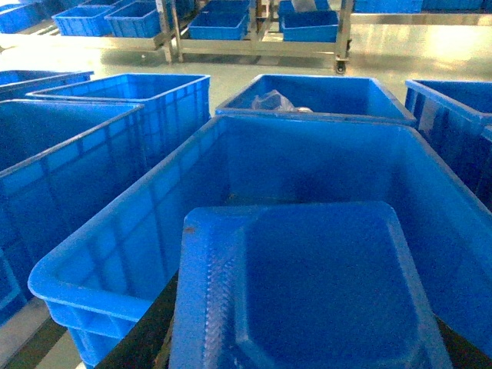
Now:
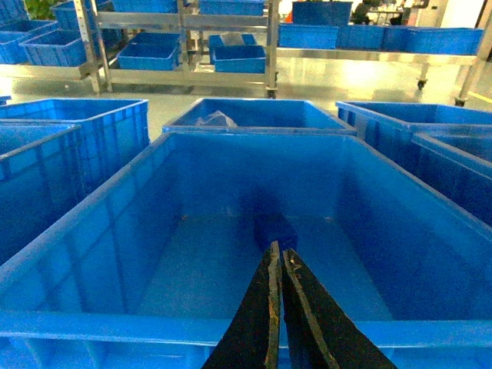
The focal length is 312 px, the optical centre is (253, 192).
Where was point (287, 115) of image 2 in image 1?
[349, 94]
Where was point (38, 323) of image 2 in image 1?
[78, 297]
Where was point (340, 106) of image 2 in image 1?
[410, 85]
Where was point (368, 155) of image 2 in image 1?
[420, 152]
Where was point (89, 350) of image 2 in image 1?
[114, 322]
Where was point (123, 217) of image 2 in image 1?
[167, 201]
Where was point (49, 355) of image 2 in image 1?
[89, 319]
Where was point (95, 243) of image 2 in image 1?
[139, 224]
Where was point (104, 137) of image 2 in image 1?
[166, 115]
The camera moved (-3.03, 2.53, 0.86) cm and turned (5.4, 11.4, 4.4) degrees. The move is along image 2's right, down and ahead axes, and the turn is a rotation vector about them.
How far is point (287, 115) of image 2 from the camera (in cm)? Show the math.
In image 1: (349, 94)
Lens distortion: small
Corrected for the turn = (349, 94) rotated by (-5.4, -11.4, -4.4) degrees = (277, 124)
Disparity in x = 277 - 287 = -10 px
Pixels from centre = 277 - 253 = 24 px
Depth = (focal length * move right - pixels from centre * move ahead) / disparity = (312 * (-3.03) - 24 * 0.86) / (-10) = (-945.36 - 20.64) / (-10) = -966 / (-10) = 96.6 cm
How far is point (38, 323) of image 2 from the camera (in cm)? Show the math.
In image 1: (78, 297)
Lens distortion: small
Corrected for the turn = (78, 297) rotated by (-5.4, -11.4, -4.4) degrees = (-14, 369)
Disparity in x = -14 - 38 = -52 px
Pixels from centre = -14 - 253 = -267 px
Depth = (focal length * move right - pixels from centre * move ahead) / disparity = (312 * (-3.03) - (-267) * 0.86) / (-52) = (-945.36 - (-229.62)) / (-52) = -715.74 / (-52) = 13.8 cm
